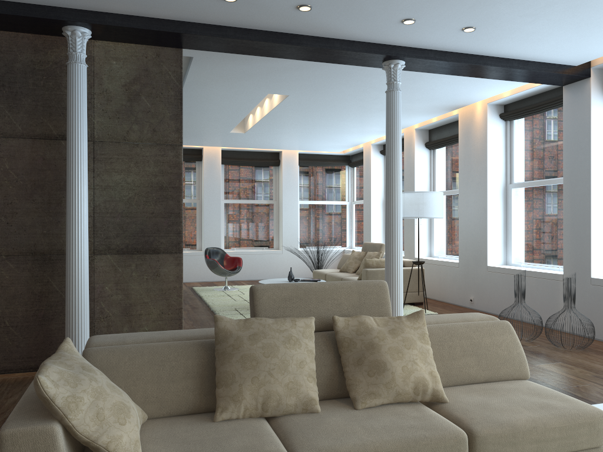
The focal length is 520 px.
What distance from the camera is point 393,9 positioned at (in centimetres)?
420

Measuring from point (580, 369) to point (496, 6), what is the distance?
10.3 ft

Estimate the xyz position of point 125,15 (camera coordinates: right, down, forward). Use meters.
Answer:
(-1.45, -1.74, 4.30)

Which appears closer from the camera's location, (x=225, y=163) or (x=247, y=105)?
(x=247, y=105)

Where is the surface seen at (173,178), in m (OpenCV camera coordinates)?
(-1.19, -0.44, 4.84)

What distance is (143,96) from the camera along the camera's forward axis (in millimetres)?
4758

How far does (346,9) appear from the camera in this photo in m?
4.20

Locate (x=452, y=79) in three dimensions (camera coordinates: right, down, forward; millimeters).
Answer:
(1805, -1749, 6240)

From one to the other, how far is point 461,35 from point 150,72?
2.87 m

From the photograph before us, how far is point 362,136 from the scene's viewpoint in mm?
10174

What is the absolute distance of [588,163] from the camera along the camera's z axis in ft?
19.0

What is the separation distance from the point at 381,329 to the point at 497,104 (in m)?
5.86

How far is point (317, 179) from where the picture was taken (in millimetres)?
12833

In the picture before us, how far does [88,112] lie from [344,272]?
5887 mm

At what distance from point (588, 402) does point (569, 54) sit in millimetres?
3486

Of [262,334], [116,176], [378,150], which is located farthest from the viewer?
[378,150]

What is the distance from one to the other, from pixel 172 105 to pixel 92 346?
291cm

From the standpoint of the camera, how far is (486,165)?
750cm

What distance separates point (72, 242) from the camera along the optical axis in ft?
14.1

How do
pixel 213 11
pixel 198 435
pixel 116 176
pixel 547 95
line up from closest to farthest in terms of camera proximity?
pixel 198 435
pixel 213 11
pixel 116 176
pixel 547 95

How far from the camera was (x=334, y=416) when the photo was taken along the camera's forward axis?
2.35 meters

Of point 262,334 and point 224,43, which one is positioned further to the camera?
point 224,43

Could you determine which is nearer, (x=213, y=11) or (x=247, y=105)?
(x=213, y=11)
